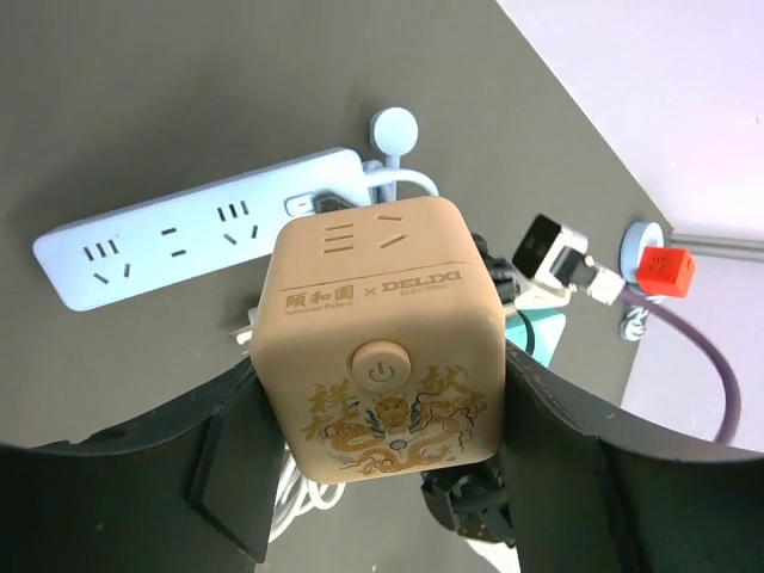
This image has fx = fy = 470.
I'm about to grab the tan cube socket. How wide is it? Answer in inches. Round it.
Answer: 2 inches
